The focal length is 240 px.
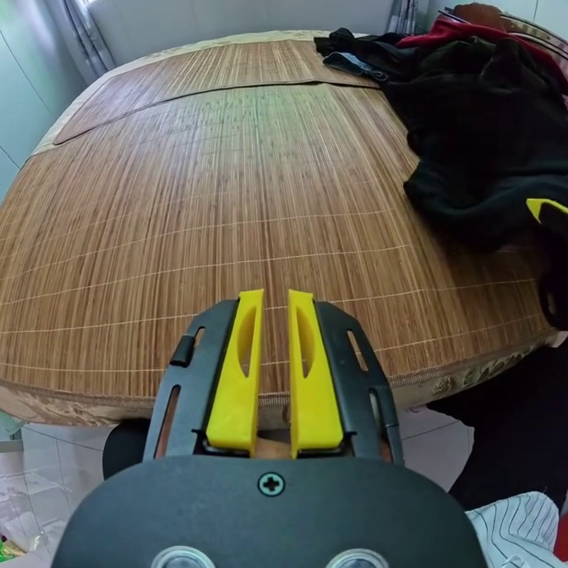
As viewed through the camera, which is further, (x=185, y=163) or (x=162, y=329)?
(x=185, y=163)

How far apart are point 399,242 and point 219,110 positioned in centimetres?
60.1

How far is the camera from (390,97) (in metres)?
0.590

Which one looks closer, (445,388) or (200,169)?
(445,388)

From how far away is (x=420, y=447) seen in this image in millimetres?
759

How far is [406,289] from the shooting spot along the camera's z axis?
35.2 cm

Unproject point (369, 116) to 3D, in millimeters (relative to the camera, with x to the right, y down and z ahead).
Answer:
(247, -478, 562)

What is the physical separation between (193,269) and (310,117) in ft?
1.666

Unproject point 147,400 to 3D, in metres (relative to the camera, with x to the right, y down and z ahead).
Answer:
(-0.199, 0.168, 0.287)

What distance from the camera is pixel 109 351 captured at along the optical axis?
12.42 inches

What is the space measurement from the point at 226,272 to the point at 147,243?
0.174m

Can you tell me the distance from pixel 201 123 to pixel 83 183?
37.2 cm

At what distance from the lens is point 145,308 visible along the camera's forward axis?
34.5cm

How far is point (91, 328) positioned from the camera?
332 mm

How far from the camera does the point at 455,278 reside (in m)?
0.359

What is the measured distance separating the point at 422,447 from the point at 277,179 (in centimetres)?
111.4

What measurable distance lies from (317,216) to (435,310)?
0.254 metres

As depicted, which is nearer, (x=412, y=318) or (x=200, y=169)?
(x=412, y=318)

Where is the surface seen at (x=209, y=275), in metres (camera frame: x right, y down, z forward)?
(-0.119, -0.014, 0.367)

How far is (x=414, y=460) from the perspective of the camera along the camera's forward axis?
2.430 ft

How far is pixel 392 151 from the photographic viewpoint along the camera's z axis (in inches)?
19.57
